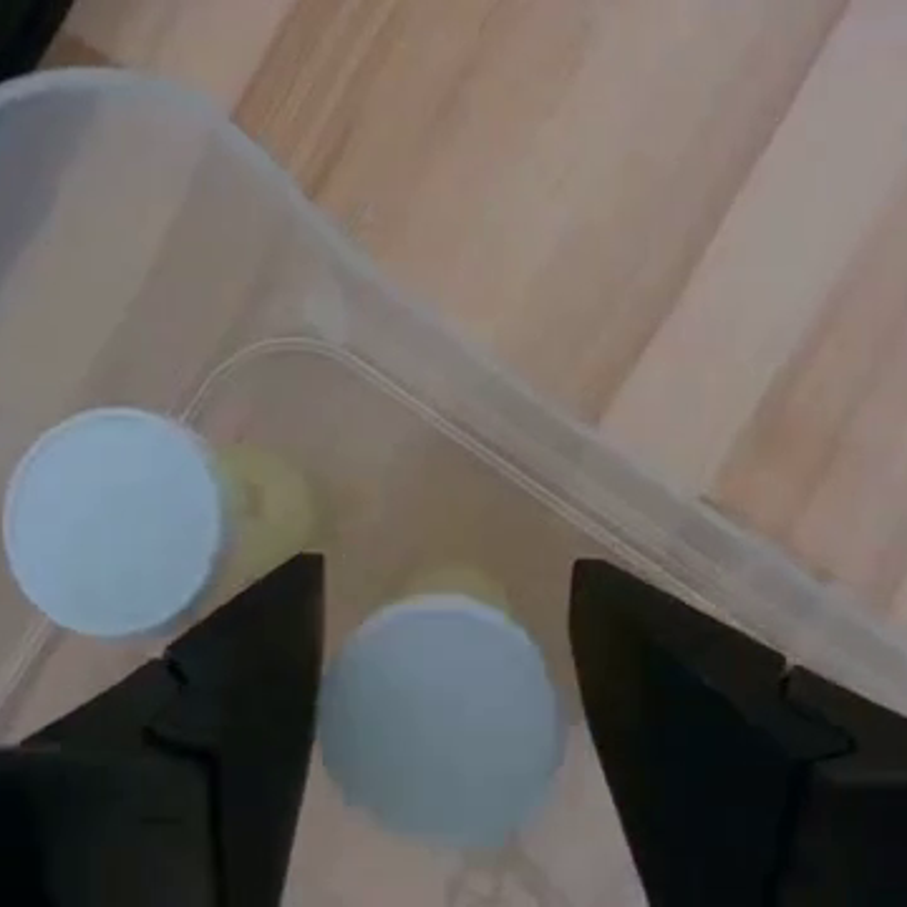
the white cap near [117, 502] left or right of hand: left
